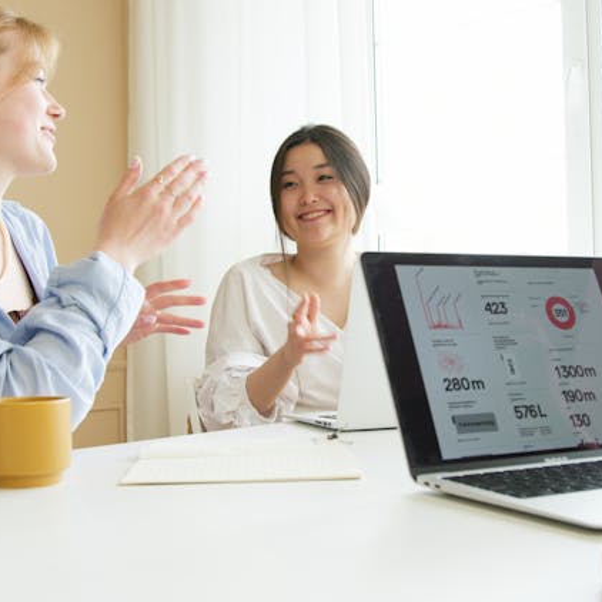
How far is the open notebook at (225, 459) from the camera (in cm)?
94.8
